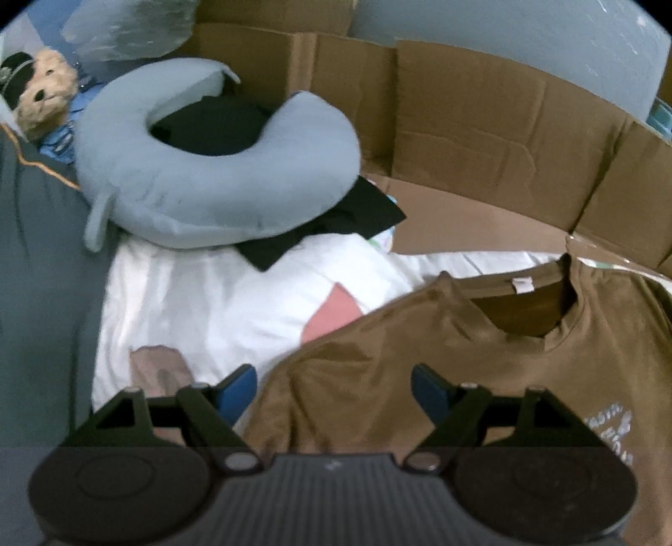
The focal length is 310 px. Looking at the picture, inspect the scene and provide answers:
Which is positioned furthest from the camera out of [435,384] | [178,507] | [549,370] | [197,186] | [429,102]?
[429,102]

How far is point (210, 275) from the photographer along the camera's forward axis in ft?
0.874

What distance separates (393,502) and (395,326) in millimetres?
236

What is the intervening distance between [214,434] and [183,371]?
0.204 m

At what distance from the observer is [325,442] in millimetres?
223

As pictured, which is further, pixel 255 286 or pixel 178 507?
pixel 255 286

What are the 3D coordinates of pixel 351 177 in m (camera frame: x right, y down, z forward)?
(0.021, -0.113, 0.289)

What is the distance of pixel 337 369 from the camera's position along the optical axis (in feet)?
0.817

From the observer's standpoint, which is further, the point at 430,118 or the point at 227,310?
the point at 430,118

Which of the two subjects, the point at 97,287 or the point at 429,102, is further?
the point at 429,102

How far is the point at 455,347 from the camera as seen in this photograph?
270mm

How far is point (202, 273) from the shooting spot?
0.269 metres

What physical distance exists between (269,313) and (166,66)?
299 mm

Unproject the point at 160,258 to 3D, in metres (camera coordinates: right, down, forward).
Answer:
(-0.175, -0.034, 0.282)

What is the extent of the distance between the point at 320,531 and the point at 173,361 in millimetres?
250

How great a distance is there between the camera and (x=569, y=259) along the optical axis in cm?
29.4

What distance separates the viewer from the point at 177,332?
0.249 m

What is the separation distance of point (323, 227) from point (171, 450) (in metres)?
0.252

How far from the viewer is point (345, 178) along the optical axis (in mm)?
282

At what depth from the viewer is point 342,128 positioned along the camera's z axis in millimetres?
289

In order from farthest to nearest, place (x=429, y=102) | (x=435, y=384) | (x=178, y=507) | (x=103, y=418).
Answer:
(x=429, y=102) > (x=435, y=384) > (x=103, y=418) > (x=178, y=507)

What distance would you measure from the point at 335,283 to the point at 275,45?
0.909ft

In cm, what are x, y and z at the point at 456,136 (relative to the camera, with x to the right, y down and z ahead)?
(15.7, -19.4, 32.9)
